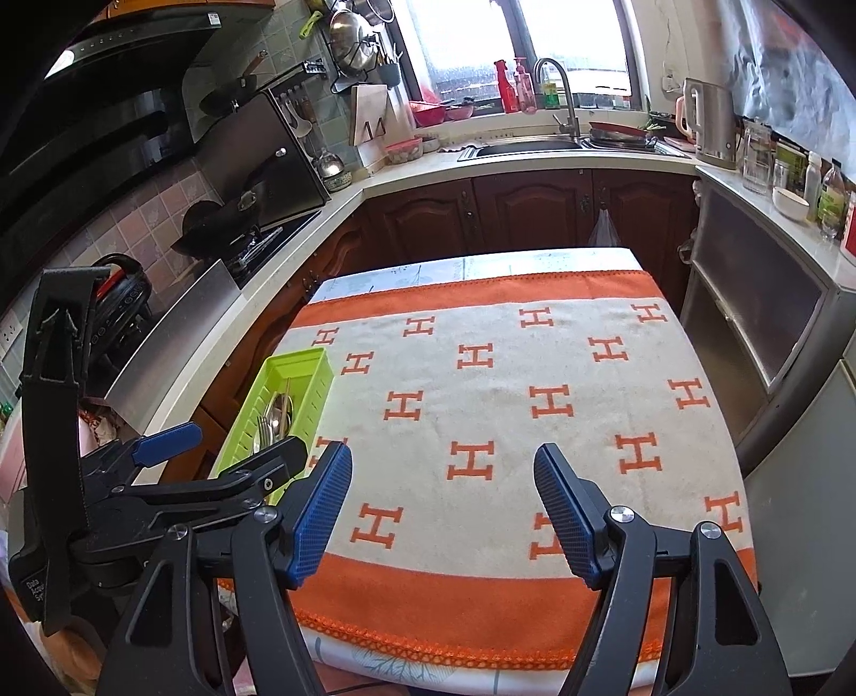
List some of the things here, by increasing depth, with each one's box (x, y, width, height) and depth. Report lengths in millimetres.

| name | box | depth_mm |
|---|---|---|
| orange and white tablecloth | [277, 271, 477, 423] | 259 |
| green plastic basket | [213, 348, 120, 156] | 484 |
| wooden cutting board | [350, 85, 38, 61] | 901 |
| metal faucet | [533, 57, 48, 82] | 977 |
| red bottle | [494, 59, 25, 55] | 1035 |

